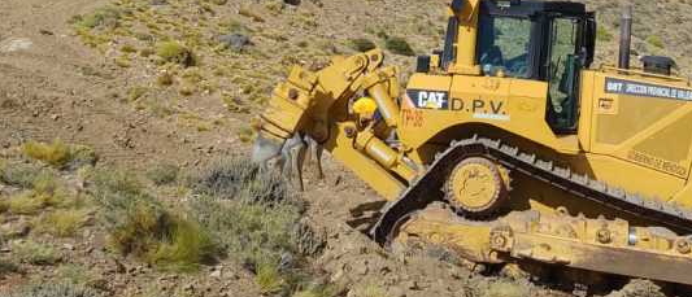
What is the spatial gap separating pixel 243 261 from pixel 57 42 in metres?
11.8

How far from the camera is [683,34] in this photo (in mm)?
32295

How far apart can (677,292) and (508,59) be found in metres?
3.25

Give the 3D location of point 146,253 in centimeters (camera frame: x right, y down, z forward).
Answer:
(-171, 91, 752)

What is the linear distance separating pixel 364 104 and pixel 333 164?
132 inches

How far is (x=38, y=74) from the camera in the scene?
1590cm

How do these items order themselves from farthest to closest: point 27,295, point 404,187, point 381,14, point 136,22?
point 381,14 > point 136,22 > point 404,187 > point 27,295

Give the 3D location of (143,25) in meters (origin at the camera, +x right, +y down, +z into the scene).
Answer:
(-4.45, -2.74, 19.42)

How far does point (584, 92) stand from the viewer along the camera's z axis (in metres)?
9.19

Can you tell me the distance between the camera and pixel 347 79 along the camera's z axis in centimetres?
1009

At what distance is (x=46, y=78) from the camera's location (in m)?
15.7

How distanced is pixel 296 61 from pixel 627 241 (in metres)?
11.4

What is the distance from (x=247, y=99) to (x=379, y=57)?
618cm

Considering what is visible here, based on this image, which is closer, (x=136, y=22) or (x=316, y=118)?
(x=316, y=118)

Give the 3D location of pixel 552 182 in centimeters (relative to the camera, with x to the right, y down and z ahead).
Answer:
(228, 37, 912)

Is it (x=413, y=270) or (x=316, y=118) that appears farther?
(x=316, y=118)

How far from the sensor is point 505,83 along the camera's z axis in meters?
9.24

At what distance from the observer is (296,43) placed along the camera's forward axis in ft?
66.8

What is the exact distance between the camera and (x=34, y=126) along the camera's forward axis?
12704 mm

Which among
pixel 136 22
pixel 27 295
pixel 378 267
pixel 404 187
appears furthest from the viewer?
pixel 136 22

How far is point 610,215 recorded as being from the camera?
921cm

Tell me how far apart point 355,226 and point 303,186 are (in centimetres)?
106

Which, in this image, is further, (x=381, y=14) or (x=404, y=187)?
(x=381, y=14)
